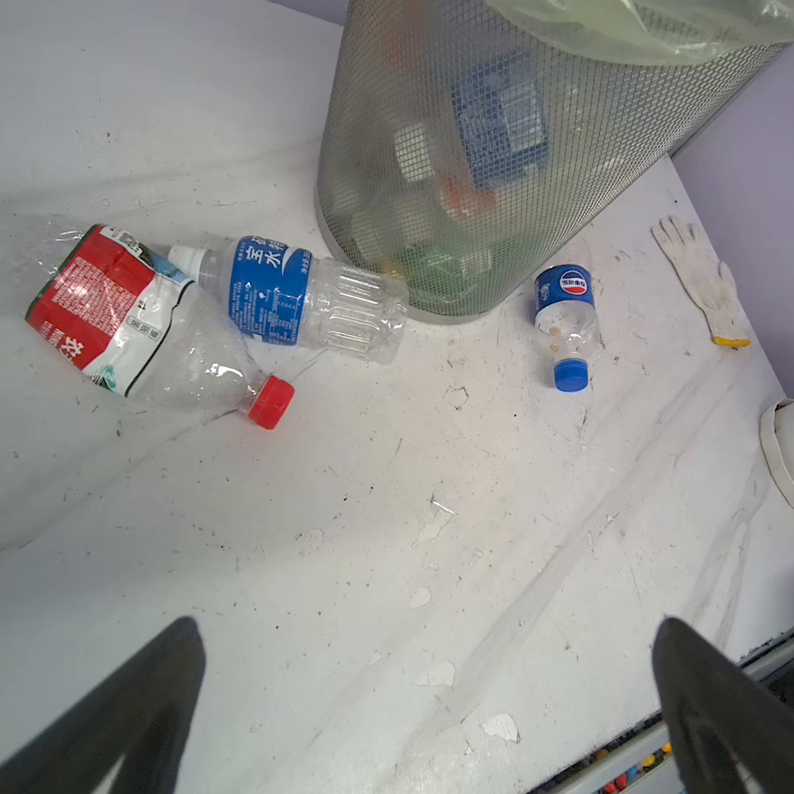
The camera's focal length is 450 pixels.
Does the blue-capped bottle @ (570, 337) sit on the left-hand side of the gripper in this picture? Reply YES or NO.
NO
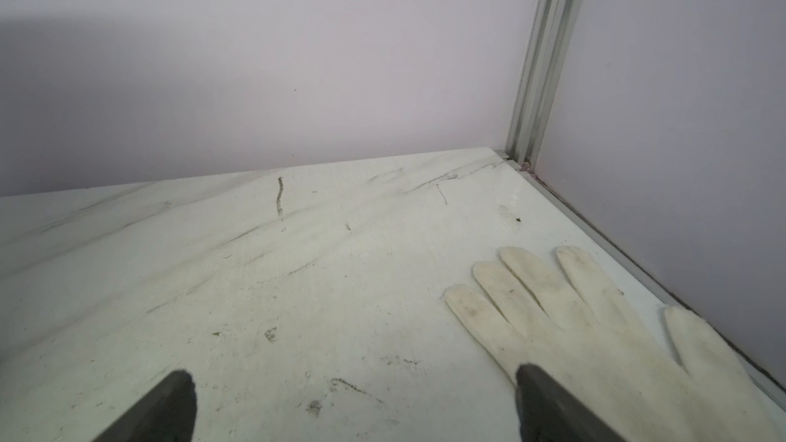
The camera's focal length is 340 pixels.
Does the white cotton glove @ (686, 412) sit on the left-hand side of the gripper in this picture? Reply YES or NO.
NO
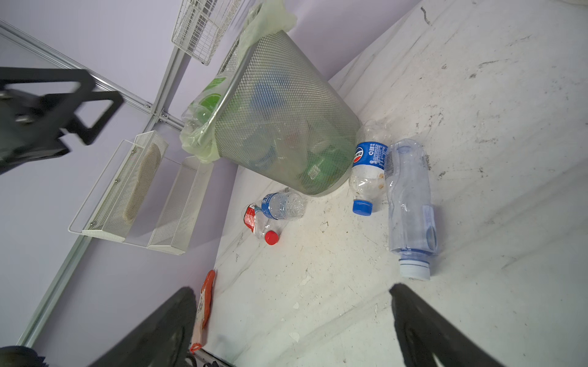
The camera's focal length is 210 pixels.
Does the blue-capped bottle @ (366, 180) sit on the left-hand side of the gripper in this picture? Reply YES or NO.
NO
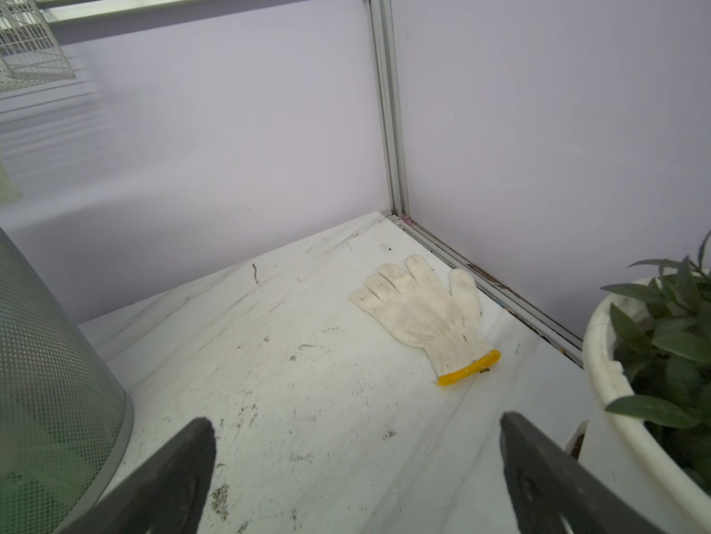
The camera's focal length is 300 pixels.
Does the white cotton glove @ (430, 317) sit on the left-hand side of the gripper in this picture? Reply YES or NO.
NO
